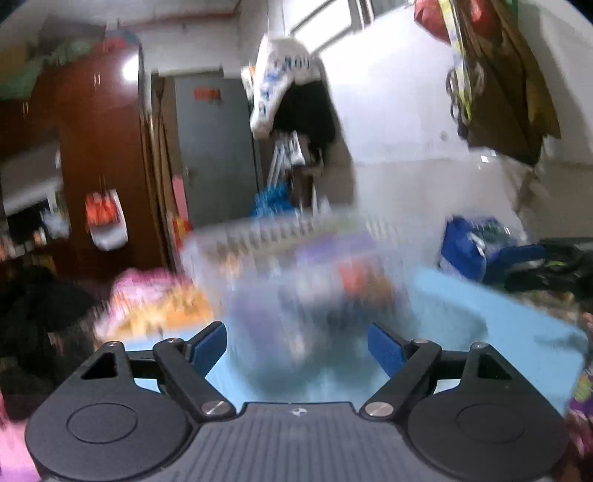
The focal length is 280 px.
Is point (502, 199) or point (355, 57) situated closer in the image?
point (502, 199)

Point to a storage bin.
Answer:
(297, 267)

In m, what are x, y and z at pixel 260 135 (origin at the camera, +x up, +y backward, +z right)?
(0.613, -1.231, -0.174)

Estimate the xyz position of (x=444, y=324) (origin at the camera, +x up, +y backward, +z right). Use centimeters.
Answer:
(-8.5, -33.2, 20.2)

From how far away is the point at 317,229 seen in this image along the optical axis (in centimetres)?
40.8

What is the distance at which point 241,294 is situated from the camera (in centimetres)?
19.8

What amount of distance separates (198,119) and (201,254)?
254.4 cm

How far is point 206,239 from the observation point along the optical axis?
0.344 meters

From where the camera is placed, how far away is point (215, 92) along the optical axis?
227.9 cm

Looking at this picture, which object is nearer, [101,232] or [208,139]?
[101,232]

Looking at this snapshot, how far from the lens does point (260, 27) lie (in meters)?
1.781

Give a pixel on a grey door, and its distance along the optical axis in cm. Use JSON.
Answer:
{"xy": [215, 148], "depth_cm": 245.9}

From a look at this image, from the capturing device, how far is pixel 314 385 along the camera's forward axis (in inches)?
10.23

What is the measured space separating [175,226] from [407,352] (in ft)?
8.430

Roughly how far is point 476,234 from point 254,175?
237.6 centimetres

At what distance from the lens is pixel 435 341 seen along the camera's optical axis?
0.990 ft

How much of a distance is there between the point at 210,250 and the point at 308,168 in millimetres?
1318

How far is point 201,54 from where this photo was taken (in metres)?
2.241

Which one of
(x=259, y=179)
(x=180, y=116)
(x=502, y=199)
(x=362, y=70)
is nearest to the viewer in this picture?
(x=502, y=199)
